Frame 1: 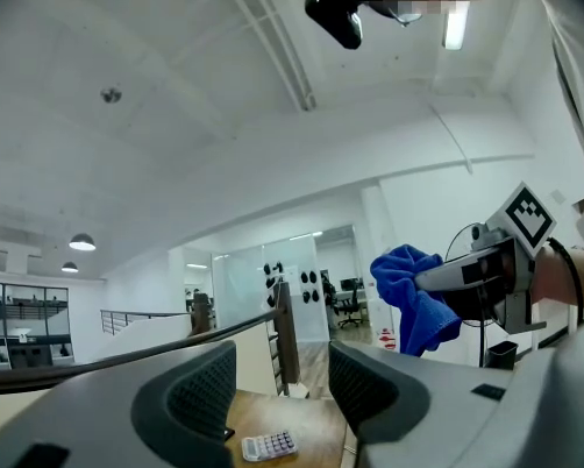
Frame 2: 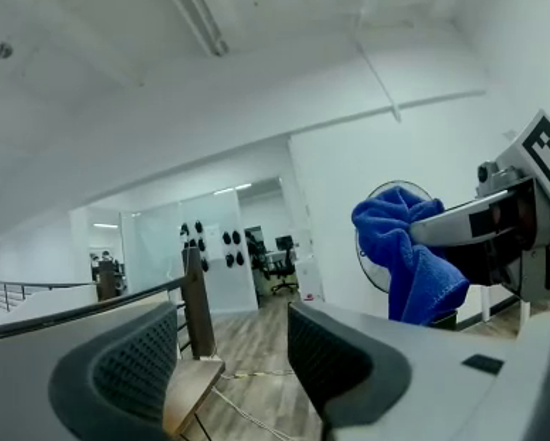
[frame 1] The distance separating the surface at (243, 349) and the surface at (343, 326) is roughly 373 cm.
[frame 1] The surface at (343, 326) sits 389 cm from the camera.
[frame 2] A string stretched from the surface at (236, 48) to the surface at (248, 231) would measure 324 cm.
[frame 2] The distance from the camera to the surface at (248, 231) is 435 cm.
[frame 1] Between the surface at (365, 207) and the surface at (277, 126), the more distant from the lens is the surface at (365, 207).
